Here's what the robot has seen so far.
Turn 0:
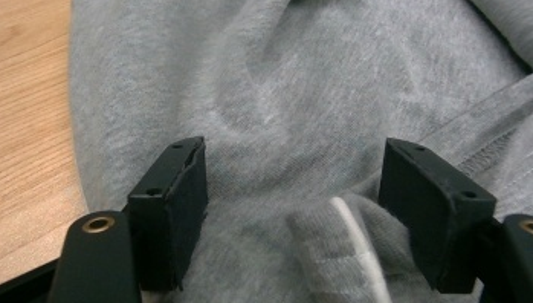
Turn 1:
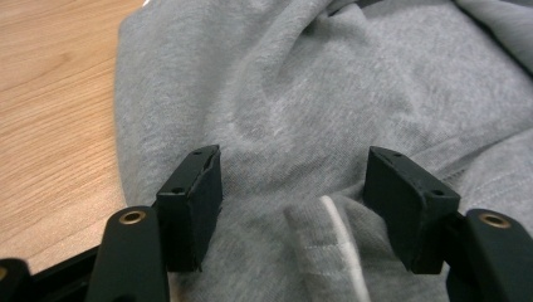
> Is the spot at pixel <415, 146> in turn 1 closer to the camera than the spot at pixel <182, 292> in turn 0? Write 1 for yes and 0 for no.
0
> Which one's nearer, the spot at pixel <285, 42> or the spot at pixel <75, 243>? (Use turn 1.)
spot at pixel <75, 243>
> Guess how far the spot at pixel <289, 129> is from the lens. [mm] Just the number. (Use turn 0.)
104
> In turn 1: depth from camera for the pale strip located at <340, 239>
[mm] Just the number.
82
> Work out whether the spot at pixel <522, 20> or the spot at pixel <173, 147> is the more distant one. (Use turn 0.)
spot at pixel <522, 20>
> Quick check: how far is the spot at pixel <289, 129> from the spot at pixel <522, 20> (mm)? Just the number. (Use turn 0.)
121
